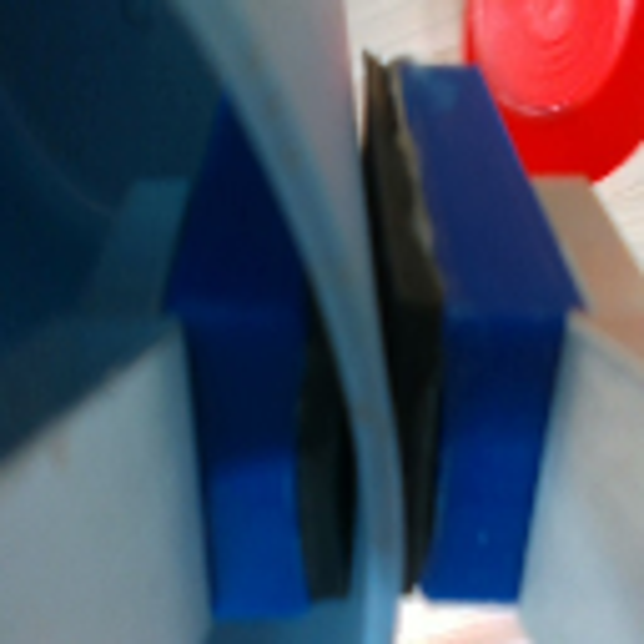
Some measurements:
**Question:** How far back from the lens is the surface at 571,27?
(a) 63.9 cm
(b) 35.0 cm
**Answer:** b

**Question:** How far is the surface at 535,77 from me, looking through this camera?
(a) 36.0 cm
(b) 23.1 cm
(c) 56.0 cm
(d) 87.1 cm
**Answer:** a

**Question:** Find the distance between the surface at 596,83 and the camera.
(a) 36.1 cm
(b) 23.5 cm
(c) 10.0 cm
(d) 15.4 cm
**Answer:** a

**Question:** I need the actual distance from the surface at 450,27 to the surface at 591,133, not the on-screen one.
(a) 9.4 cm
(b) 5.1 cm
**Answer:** a

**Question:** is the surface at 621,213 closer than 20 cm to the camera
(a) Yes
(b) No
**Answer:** b

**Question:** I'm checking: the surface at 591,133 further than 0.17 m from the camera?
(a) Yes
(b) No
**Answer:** a

